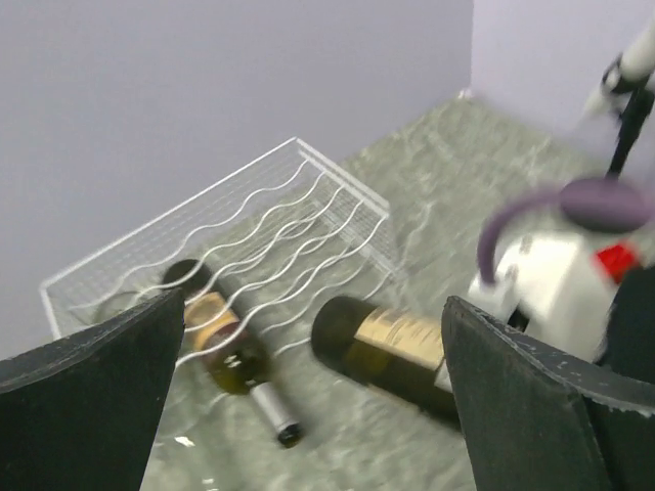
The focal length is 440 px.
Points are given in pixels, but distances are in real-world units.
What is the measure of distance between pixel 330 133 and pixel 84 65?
14.99 inches

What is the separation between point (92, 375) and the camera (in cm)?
9.0

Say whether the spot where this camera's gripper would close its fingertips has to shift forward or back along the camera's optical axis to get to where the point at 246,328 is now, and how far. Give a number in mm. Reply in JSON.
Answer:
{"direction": "forward", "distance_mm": 374}

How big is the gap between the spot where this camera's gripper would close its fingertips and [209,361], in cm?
39.6

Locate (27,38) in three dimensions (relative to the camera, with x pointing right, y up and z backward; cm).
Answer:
(-31.7, 21.9, -46.4)

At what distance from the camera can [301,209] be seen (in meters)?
0.74

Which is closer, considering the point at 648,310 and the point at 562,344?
the point at 648,310

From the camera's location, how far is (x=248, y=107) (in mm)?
650

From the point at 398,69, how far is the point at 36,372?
780mm

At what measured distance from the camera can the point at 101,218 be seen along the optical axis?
62.1 cm

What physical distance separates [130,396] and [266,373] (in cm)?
40.9

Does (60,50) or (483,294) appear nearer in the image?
(483,294)

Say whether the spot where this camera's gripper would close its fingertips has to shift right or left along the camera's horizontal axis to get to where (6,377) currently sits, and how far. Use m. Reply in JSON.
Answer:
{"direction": "left", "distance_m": 0.050}

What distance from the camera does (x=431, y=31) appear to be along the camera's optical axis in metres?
0.76

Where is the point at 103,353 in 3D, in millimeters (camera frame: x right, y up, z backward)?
(-48, -23, -94)

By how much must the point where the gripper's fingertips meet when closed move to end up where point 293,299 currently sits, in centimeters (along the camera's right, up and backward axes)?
(-4.3, -5.7, -47.4)

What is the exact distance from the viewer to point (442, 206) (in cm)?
68.7

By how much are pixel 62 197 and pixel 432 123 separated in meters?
0.62

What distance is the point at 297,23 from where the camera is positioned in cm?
61.6

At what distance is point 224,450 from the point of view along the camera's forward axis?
0.50 meters

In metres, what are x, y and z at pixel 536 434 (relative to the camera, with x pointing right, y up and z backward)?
(0.040, -0.036, -0.082)

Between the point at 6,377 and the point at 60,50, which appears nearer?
the point at 6,377

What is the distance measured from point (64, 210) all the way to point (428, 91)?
64.2cm

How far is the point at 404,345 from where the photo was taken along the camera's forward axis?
34.5 cm

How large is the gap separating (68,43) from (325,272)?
417 mm

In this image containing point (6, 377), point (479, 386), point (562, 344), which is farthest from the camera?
point (562, 344)

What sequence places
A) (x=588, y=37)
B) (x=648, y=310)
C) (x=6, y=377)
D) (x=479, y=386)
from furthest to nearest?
1. (x=588, y=37)
2. (x=648, y=310)
3. (x=479, y=386)
4. (x=6, y=377)
